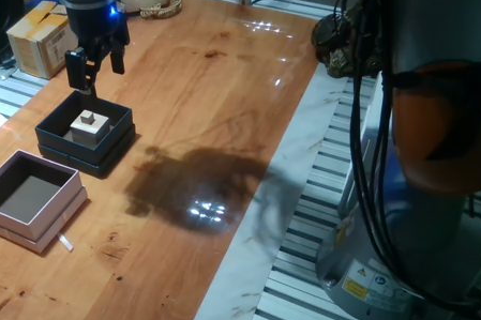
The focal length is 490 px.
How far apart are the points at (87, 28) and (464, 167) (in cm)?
51.6
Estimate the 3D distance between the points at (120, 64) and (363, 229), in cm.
47.4
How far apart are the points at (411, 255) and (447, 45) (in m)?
0.31
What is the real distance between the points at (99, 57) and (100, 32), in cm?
4.5
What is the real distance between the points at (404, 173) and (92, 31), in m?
0.46
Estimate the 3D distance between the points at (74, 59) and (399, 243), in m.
0.52
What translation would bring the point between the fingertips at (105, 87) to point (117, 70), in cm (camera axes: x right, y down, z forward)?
1.8, -3.4, 2.1
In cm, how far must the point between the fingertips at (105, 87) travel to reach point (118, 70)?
4.4
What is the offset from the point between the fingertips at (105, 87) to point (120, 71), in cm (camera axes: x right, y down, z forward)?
2.4, -3.2, 1.9
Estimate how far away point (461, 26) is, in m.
0.45
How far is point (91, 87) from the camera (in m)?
0.78
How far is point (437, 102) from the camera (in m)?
0.47
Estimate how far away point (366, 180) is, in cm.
70.7
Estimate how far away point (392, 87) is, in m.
0.51
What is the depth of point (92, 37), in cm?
73.7
